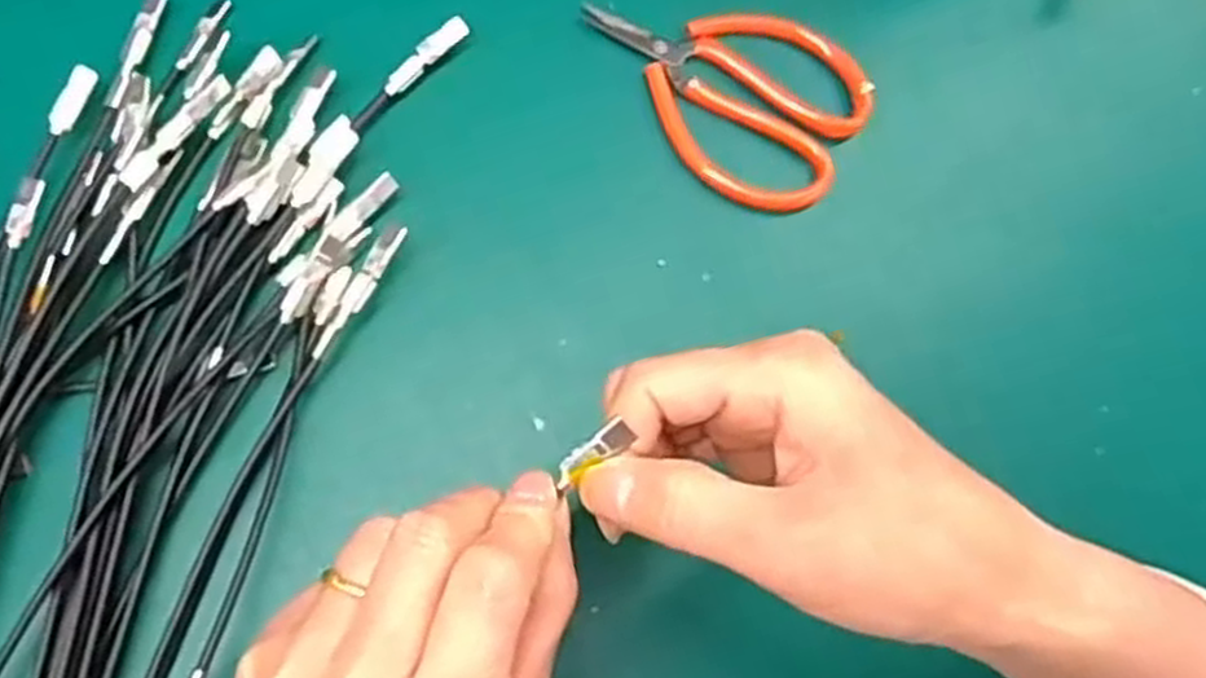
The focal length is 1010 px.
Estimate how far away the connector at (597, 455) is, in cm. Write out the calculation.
Opposite edges: (555, 487), (629, 426)
Real span ≈ 2.4 cm
Span in the image = √((629 − 555)² + (487 − 426)²) = 96 px
Depth = focal length × real span / span in the image = 1010 × 2.4 / 96 = 25.2 cm
